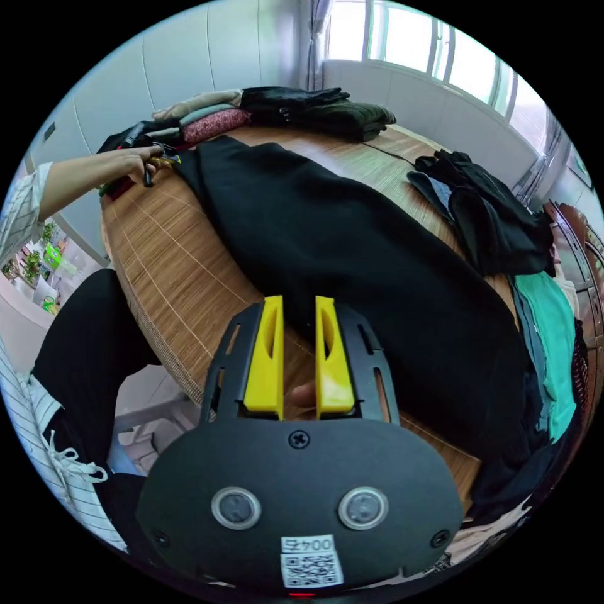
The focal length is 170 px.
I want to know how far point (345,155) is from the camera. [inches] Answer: 17.6 in
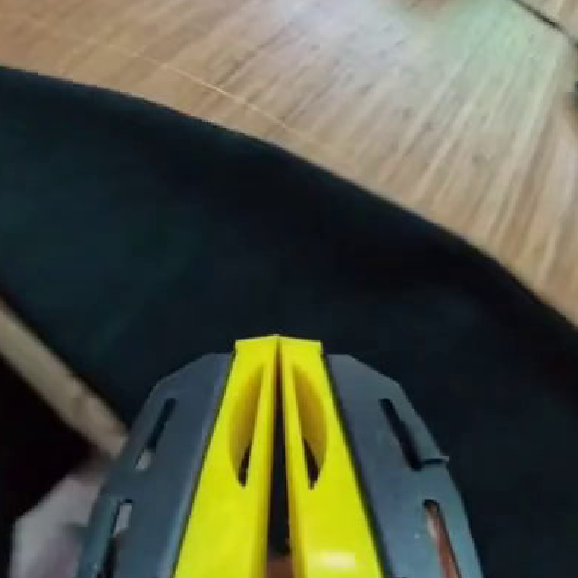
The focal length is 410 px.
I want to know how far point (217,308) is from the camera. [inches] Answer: 13.2 in
